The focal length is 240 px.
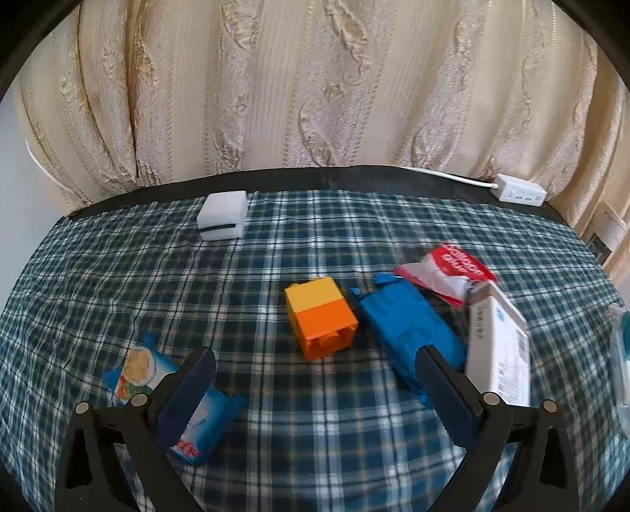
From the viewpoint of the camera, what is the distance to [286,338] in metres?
0.162

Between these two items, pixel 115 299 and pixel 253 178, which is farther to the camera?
pixel 253 178

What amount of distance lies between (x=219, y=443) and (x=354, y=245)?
195 mm

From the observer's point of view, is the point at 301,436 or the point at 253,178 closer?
the point at 301,436

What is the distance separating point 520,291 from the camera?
0.193 metres

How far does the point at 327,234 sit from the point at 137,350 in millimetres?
194

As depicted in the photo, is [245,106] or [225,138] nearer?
[245,106]

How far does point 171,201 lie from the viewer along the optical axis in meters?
0.286

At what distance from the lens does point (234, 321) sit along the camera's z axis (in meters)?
0.168

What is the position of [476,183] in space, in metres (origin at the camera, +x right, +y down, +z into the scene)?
(0.275, -0.160, 0.329)

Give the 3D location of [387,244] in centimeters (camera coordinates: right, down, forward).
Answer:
(6.9, -3.1, 23.0)

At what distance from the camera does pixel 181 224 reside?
248mm

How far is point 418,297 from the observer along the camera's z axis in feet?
0.521

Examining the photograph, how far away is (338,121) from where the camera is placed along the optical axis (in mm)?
285

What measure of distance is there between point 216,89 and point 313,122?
139 mm

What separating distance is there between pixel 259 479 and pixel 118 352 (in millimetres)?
144

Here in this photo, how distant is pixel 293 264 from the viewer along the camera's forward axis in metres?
0.209
